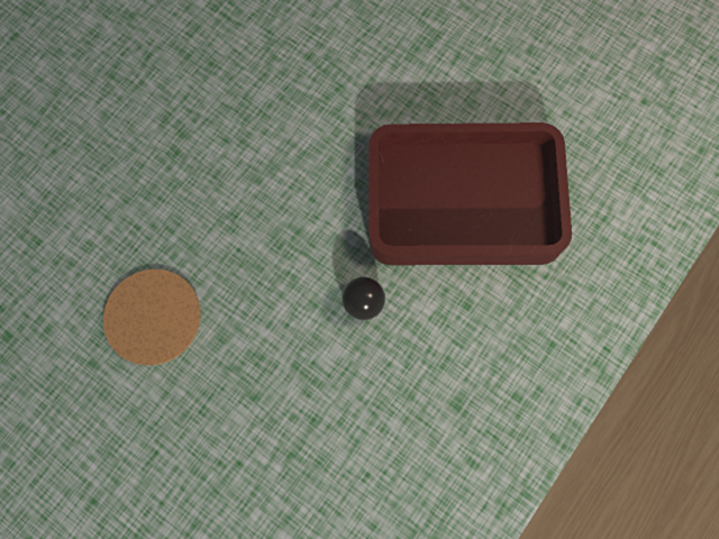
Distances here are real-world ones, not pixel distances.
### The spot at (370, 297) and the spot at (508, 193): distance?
About 173 mm.

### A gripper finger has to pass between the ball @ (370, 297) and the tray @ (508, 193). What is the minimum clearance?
About 22 mm.

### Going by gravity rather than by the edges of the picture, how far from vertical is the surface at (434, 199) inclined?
About 90 deg.

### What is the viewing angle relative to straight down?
About 15 deg.

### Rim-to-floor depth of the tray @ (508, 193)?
About 26 mm.

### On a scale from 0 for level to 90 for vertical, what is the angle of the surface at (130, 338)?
About 0 deg.

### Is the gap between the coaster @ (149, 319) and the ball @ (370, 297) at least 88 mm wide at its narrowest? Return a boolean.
True

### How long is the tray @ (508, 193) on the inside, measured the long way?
About 165 mm.

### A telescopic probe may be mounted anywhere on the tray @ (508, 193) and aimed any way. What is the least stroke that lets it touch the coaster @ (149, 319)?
About 170 mm.

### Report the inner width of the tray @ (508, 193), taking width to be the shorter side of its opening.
About 112 mm.

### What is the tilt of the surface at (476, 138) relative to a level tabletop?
About 88 deg.

